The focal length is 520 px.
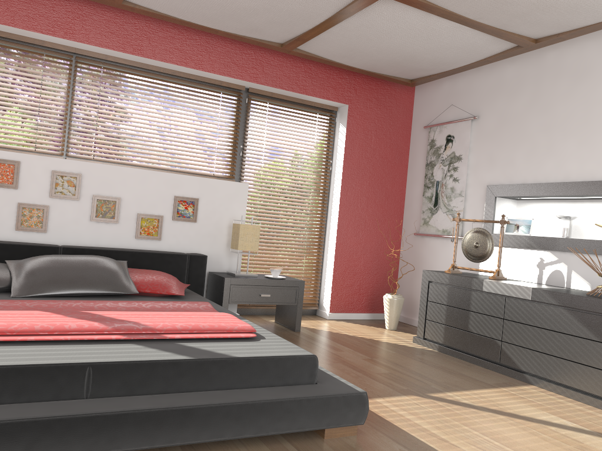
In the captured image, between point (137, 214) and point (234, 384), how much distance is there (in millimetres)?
2375

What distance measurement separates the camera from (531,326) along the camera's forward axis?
11.0ft

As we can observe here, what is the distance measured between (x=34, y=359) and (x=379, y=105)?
4.21 m

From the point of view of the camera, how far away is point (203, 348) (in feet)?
7.13

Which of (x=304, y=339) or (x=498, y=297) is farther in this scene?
(x=304, y=339)

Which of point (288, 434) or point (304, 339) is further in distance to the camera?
point (304, 339)

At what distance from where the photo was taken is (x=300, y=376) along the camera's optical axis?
7.22 ft

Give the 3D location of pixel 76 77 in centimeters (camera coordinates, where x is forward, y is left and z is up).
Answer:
(415, 179, 118)

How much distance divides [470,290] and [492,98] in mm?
1785

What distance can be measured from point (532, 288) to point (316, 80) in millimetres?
2713

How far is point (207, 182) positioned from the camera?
4354mm

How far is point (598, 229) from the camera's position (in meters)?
3.85

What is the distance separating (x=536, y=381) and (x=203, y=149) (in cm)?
316

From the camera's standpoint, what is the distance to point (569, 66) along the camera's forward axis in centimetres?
390

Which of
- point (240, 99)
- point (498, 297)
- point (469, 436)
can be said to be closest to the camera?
point (469, 436)

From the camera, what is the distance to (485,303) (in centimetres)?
369

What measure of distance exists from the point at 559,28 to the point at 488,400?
2512 mm

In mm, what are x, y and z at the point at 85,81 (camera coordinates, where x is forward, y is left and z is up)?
(4152, 1716, 1149)

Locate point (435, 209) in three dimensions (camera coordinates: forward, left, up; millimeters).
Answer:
(5013, -1297, 155)

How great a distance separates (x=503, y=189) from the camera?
14.2 feet

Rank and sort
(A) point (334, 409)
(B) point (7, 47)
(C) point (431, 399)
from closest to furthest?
(A) point (334, 409) < (C) point (431, 399) < (B) point (7, 47)

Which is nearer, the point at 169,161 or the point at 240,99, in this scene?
the point at 169,161

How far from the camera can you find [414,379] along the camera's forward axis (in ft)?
10.4
